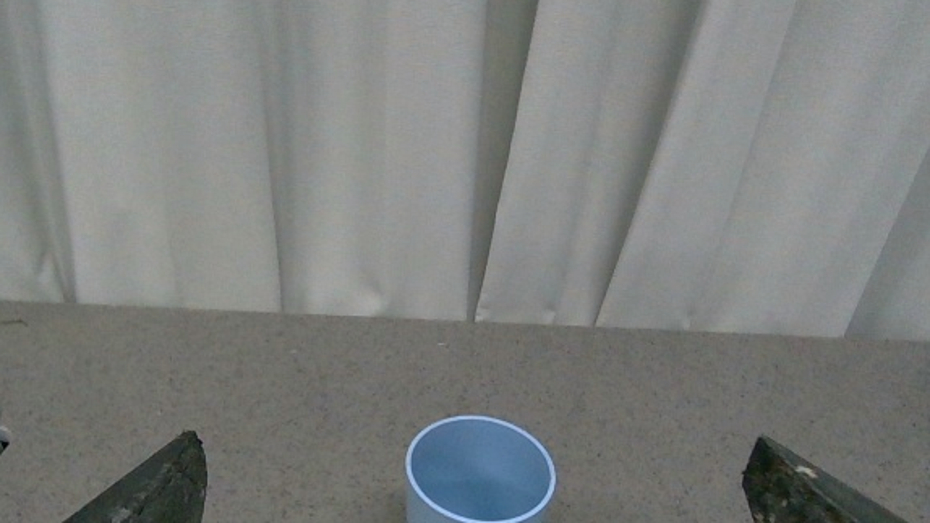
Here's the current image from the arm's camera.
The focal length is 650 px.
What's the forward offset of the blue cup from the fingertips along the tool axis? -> 0.219 meters.
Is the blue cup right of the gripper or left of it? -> Right.
